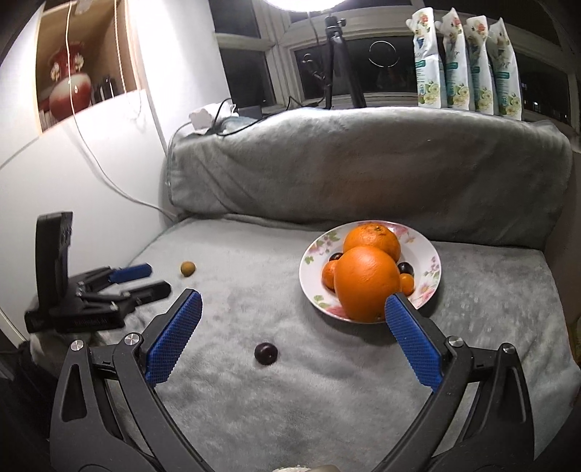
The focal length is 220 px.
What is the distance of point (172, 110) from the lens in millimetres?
494

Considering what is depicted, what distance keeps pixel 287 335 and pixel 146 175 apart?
1.682 feet

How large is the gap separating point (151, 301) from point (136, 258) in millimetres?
381

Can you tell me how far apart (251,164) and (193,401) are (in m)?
0.37

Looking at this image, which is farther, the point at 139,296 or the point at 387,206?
the point at 387,206

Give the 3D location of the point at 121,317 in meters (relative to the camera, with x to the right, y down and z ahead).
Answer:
(-0.137, 0.071, 0.130)

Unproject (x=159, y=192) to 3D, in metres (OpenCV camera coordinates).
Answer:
(-0.355, -0.097, 0.519)

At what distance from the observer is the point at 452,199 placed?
25.7cm

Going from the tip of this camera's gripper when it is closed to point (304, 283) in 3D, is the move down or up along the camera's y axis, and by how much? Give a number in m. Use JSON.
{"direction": "down", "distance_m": 0.028}

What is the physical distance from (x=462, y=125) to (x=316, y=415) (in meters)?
0.36

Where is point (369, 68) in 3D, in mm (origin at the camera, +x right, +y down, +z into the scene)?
(411, -850, 906)

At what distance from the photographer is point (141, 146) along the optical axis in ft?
1.47

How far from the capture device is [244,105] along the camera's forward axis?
0.90 metres

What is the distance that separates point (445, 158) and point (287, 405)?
33.7 cm

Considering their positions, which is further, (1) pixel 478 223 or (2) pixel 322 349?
(1) pixel 478 223

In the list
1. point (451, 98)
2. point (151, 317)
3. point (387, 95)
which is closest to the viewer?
point (151, 317)

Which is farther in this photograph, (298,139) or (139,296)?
(298,139)

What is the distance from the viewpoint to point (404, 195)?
0.948ft

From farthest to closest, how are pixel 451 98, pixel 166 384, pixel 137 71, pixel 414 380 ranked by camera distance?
pixel 137 71 → pixel 451 98 → pixel 166 384 → pixel 414 380

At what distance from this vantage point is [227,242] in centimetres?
42.7

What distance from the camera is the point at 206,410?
15.9cm

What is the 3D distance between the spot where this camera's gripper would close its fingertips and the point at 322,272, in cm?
14.8

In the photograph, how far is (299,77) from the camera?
94.8cm

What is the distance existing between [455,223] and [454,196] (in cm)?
4.2

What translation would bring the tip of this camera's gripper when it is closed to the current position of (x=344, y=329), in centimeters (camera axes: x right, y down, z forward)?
(5.6, 7.4, 9.5)

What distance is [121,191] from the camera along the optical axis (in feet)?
1.38

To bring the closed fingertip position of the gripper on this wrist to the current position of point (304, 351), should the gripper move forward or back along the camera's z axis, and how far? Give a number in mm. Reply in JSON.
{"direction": "forward", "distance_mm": 82}
